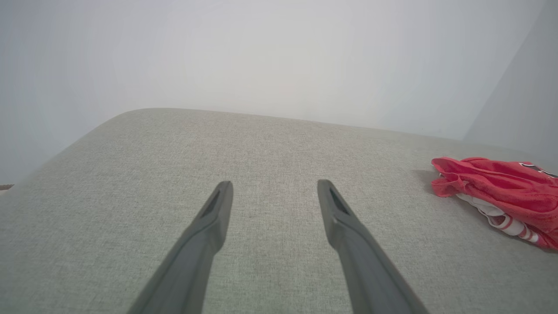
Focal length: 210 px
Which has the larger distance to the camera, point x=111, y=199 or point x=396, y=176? Point x=396, y=176.
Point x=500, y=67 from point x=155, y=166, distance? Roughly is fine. Roughly 93 centimetres.
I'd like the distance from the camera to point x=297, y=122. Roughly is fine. Roughly 46 centimetres.
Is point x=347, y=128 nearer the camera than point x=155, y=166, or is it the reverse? Point x=155, y=166.
